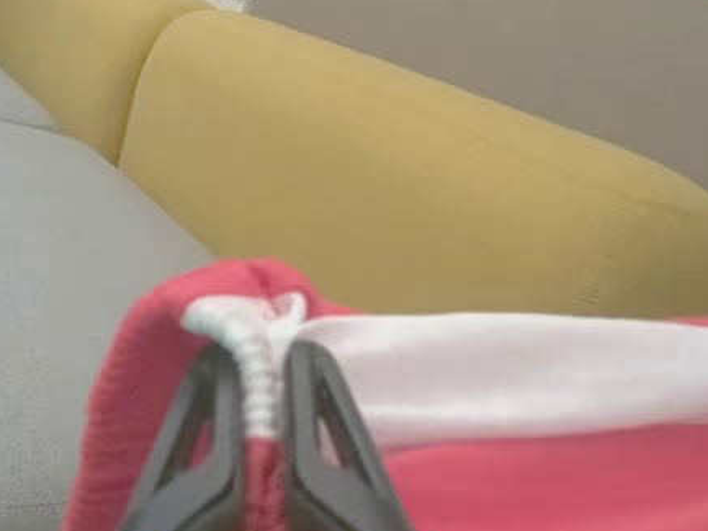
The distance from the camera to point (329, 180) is 110cm.
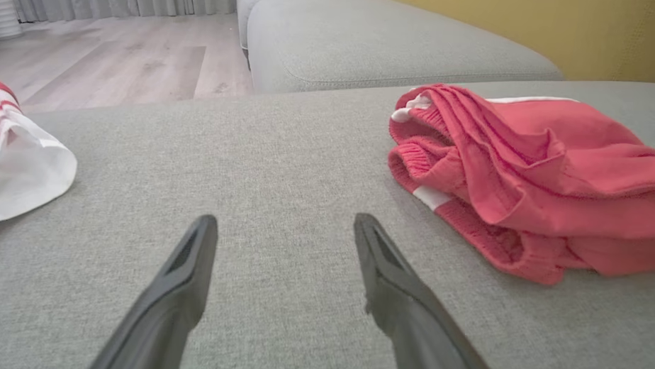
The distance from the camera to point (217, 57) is 195cm.
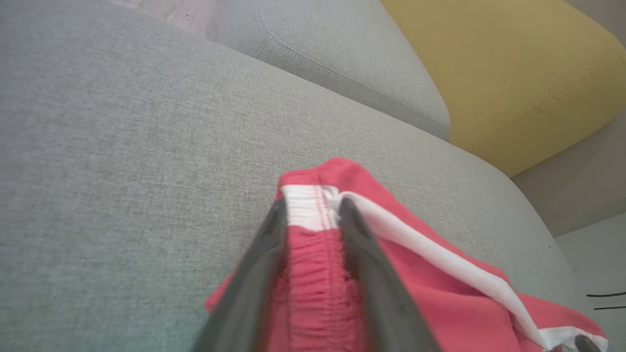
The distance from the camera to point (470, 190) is 33cm.
